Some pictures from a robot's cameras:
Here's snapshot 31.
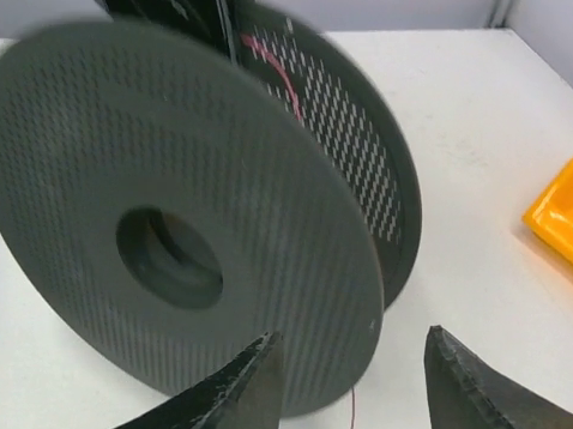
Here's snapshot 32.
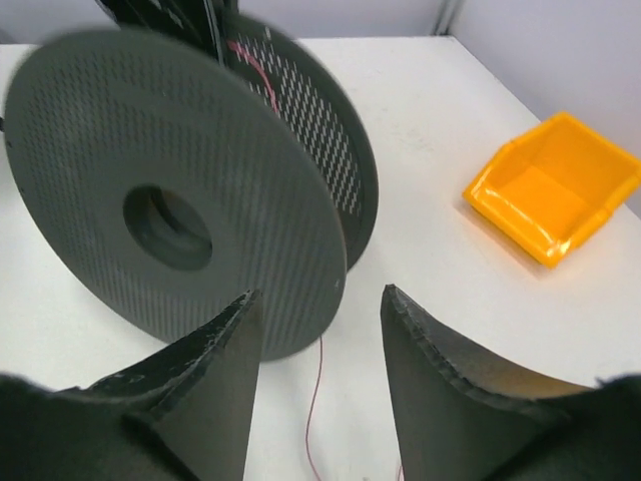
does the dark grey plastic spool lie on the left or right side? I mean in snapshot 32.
left
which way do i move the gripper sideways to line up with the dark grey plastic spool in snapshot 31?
left
